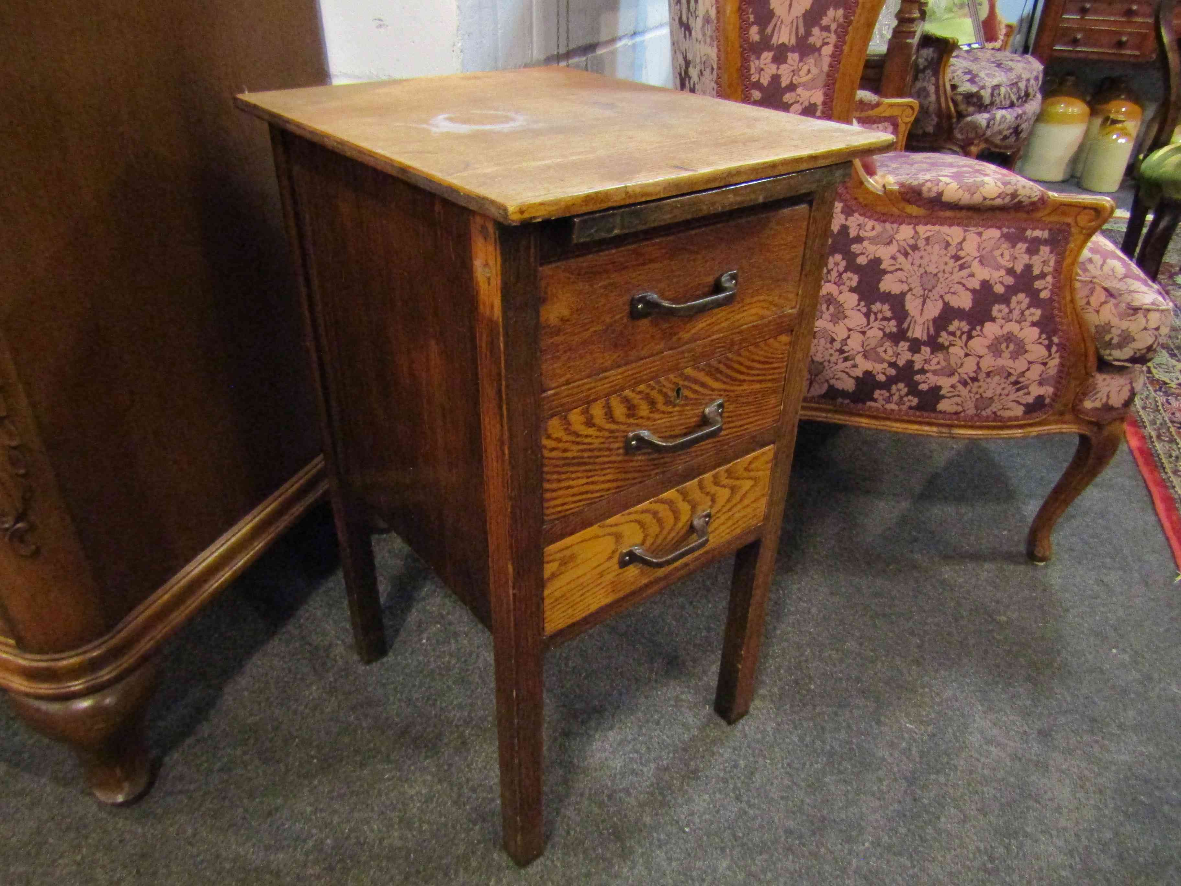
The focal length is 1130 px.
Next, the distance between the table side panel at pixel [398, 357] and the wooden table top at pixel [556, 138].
Close to 27.9 cm.
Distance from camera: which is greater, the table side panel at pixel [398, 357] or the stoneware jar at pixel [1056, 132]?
Looks like the stoneware jar.
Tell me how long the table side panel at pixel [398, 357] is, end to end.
50.2 cm end to end.
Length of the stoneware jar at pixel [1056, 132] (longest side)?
I make the stoneware jar at pixel [1056, 132] about 35.9 cm.
